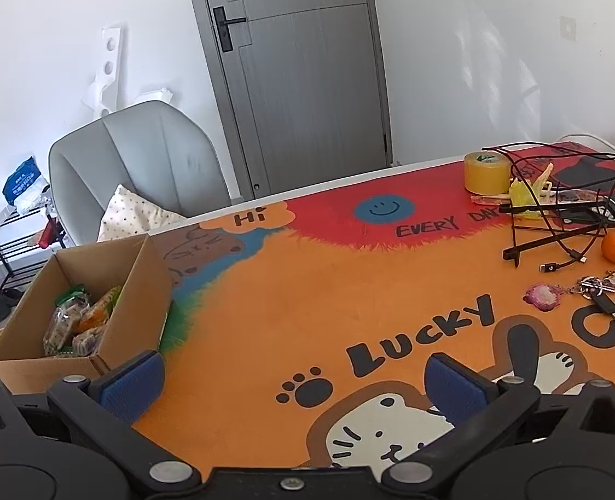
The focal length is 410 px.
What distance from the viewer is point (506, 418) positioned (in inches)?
2.79

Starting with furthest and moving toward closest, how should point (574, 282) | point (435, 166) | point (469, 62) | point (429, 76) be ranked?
point (429, 76) → point (469, 62) → point (435, 166) → point (574, 282)

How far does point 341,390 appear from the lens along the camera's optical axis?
36.5 cm

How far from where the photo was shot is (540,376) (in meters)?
0.329

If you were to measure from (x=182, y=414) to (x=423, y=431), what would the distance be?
227 millimetres

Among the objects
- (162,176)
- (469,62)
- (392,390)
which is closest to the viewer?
(392,390)

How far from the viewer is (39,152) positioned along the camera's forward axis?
1.811 meters

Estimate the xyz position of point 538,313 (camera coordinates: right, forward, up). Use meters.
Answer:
(0.255, 0.395, -0.068)

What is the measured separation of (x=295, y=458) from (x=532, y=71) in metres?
1.049

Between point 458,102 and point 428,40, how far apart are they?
0.295 meters

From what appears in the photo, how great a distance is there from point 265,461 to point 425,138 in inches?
65.37

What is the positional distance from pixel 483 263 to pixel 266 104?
1.720 metres

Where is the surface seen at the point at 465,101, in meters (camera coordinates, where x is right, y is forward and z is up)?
(0.551, 1.277, 0.514)

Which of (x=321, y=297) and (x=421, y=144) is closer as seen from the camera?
(x=321, y=297)

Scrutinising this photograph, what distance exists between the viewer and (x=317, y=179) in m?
2.247

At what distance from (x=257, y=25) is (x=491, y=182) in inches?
62.71

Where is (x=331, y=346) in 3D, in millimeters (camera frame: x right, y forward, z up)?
(25, 414, -99)

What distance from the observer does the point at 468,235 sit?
1.746ft

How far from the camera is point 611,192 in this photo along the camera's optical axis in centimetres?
55.5

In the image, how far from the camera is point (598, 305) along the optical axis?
0.373 meters

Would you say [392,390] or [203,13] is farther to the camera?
[203,13]

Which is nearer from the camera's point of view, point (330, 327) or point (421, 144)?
point (330, 327)

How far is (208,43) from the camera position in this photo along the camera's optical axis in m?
1.741
